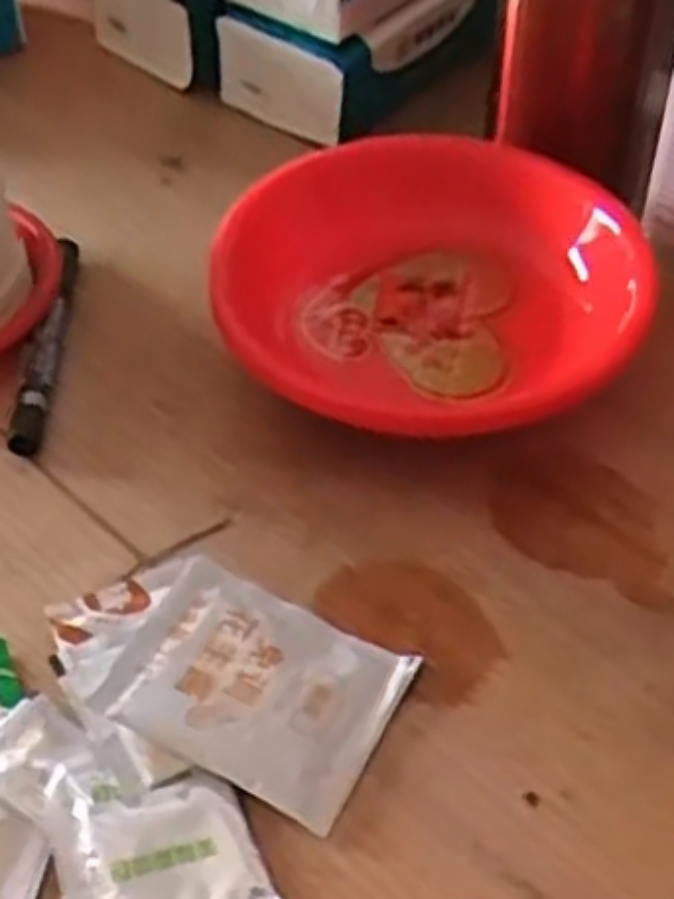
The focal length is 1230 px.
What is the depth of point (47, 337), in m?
0.555
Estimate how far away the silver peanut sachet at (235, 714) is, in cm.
44.3
